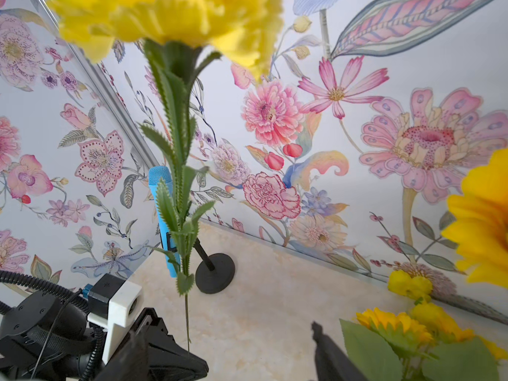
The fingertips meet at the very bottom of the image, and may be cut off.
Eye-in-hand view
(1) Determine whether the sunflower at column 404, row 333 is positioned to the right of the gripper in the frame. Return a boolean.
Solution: true
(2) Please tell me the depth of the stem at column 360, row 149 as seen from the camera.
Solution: 0.360 metres
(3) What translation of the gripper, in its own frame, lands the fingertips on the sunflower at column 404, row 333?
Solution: right 0.233 metres, then down 0.196 metres, then forward 0.170 metres
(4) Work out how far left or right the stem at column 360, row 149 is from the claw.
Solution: right 0.186 metres
